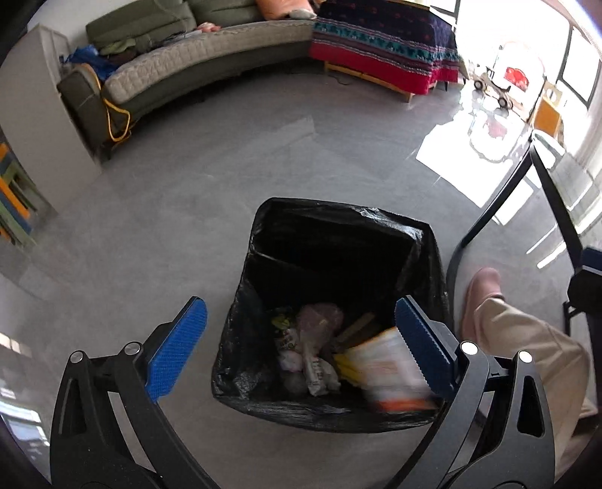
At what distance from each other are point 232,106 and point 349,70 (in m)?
0.858

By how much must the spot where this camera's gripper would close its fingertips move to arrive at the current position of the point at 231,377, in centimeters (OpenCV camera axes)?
(-10.0, 15.8, 14.7)

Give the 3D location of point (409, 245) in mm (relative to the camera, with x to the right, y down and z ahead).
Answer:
(171, 6, 345)

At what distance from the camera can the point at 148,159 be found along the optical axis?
2.833ft

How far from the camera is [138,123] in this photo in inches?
42.84

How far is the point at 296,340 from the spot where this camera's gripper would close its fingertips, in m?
0.341

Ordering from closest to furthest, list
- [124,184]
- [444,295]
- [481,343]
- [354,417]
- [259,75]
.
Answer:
1. [354,417]
2. [444,295]
3. [481,343]
4. [124,184]
5. [259,75]

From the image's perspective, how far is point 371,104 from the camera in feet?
3.647

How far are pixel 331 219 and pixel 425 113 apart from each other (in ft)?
4.200

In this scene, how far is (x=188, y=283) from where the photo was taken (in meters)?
0.561

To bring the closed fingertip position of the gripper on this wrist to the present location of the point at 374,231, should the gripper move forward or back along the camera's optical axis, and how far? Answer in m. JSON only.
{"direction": "forward", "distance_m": 0.233}

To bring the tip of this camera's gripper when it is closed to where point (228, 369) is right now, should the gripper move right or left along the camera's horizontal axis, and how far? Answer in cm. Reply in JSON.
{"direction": "left", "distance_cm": 10.4}

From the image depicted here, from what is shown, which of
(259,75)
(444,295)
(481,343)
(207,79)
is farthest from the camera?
(259,75)

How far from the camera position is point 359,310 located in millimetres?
469

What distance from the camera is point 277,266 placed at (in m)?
0.390

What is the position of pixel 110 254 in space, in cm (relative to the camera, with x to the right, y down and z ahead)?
(-66.2, 4.6, 60.0)

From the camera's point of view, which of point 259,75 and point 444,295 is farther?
point 259,75

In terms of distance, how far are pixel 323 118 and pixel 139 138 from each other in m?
1.014

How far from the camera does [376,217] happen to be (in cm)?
37.1

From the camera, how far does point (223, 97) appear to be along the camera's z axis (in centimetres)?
115.9

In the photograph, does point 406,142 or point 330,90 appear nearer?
point 406,142

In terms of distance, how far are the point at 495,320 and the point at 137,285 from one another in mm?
926

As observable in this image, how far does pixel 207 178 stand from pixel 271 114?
0.508 meters

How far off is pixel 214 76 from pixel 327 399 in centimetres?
153.4

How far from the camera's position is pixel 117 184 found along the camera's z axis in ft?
2.583

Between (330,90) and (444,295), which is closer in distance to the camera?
(444,295)

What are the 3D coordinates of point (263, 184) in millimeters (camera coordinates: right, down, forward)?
(-127, -187, 749)
